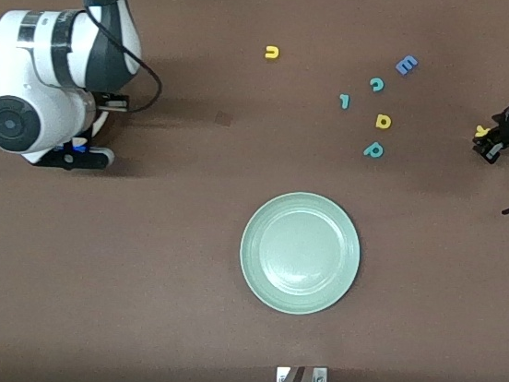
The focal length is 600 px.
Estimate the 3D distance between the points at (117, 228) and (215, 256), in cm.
17.9
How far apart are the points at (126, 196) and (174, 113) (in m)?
0.17
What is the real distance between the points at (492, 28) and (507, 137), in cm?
32.0
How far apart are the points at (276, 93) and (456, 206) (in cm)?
38.5
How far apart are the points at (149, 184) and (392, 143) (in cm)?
44.1
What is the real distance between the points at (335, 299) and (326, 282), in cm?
3.2
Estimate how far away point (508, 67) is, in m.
1.14
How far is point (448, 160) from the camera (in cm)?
108.5
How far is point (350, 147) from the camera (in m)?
1.09
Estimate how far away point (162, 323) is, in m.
0.99
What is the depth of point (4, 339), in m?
0.98
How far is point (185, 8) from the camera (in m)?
1.19
